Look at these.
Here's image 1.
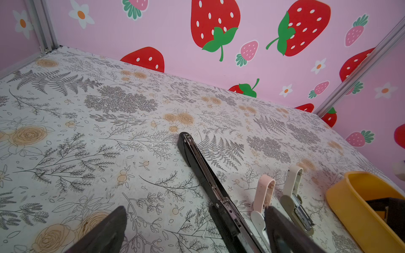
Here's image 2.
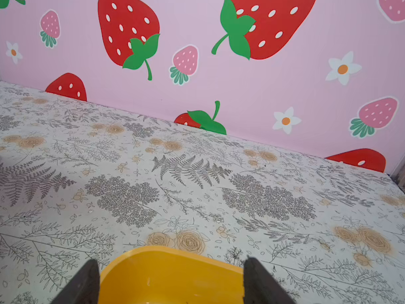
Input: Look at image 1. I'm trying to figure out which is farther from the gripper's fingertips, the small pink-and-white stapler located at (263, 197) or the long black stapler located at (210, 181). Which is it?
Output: the small pink-and-white stapler
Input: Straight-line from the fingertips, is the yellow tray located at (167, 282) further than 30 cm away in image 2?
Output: no
